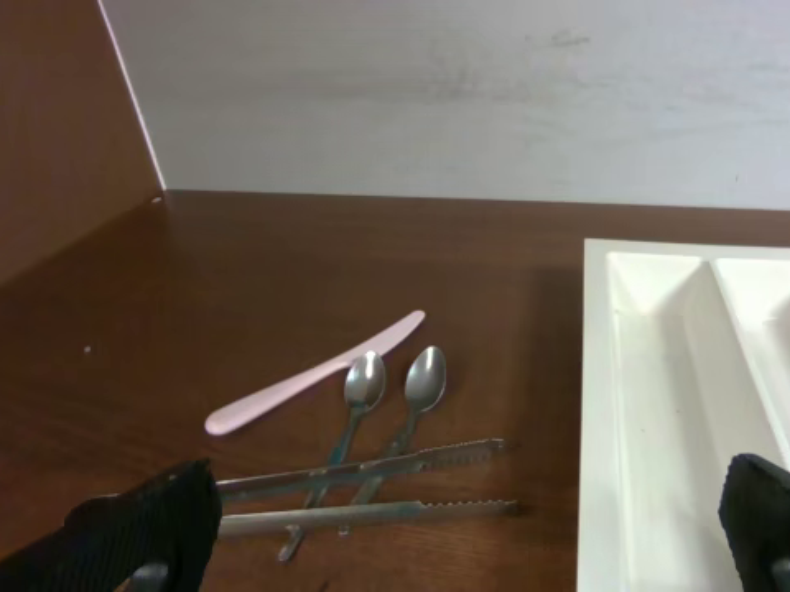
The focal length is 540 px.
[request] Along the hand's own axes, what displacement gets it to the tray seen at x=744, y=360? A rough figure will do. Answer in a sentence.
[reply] It's 155 mm right, 94 mm down and 187 mm forward in the gripper's frame.
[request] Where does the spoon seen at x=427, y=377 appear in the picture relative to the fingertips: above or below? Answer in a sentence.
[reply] The spoon seen at x=427, y=377 appears above the fingertips in the picture.
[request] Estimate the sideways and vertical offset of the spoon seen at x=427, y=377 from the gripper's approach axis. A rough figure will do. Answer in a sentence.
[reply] It's 31 mm left and 129 mm down.
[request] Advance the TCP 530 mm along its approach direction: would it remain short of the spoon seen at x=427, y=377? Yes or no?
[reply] no
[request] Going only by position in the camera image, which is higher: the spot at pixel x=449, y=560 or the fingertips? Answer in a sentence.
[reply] The fingertips are higher in the camera image.
